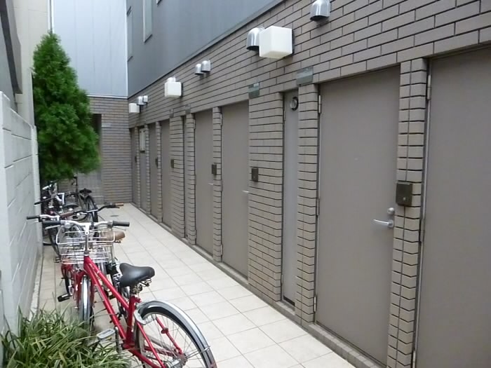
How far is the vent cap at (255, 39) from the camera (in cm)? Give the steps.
Opposite edges: (256, 27), (250, 50)
Physical span: about 23.4 cm
Span in pixels = sqrt((256 - 250)^2 + (50 - 27)^2) = 24 px
Focal length: about 350 px
Distance from the camera = focal length * physical span / span in pixels = 350 * 23.4 / 24 = 341.2 cm
